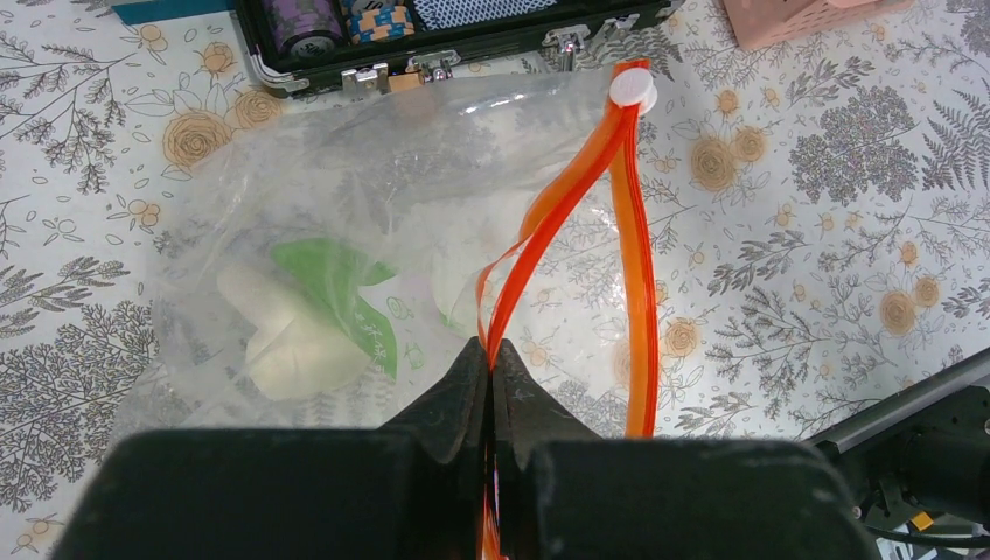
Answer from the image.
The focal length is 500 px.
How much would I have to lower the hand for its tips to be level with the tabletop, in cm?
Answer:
~18.7 centimetres.
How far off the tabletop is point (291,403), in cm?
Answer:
~0.0 centimetres.
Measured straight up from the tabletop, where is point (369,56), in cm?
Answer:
~3.7 centimetres.
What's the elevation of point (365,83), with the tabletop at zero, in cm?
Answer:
~2.7 centimetres.
